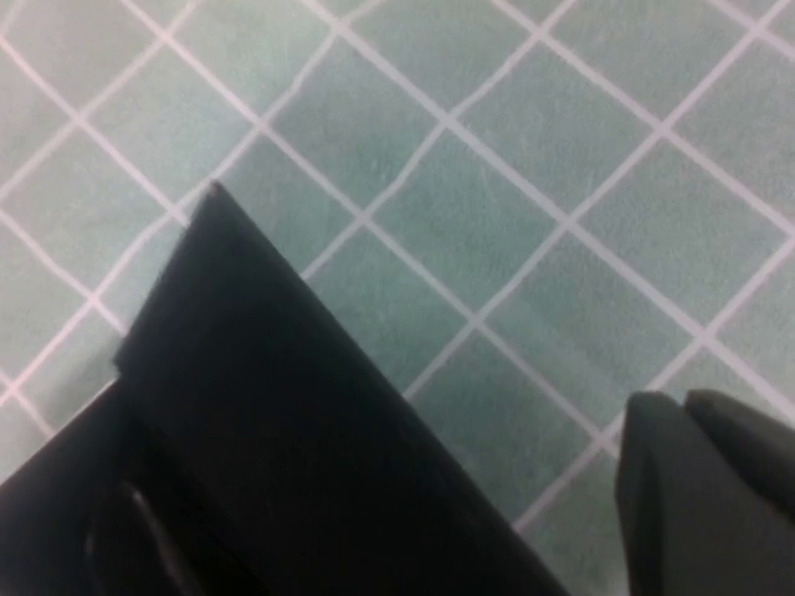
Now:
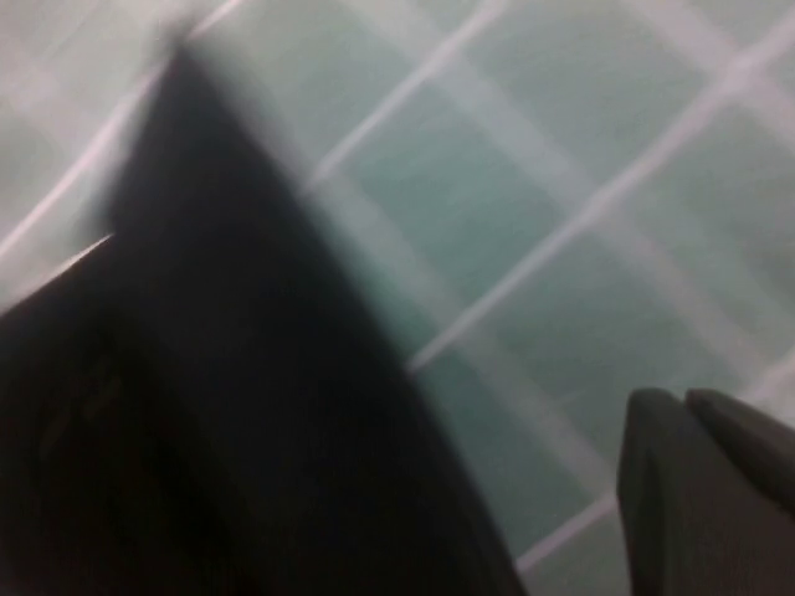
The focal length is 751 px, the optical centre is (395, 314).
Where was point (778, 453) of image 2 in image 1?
on the gripper
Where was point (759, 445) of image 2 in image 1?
on the gripper
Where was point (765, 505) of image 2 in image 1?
on the gripper
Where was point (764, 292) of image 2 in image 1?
[591, 391]
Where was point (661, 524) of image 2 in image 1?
on the gripper
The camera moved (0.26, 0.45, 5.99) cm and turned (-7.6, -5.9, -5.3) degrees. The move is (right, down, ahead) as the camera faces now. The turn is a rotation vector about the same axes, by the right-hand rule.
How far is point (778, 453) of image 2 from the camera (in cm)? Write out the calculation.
Same point in image 1: it moves with the camera, so can't triangulate
Estimated depth ≈ 9.3 cm
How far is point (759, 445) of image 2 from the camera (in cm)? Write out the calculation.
Same point in image 1: it moves with the camera, so can't triangulate
Estimated depth ≈ 9.6 cm
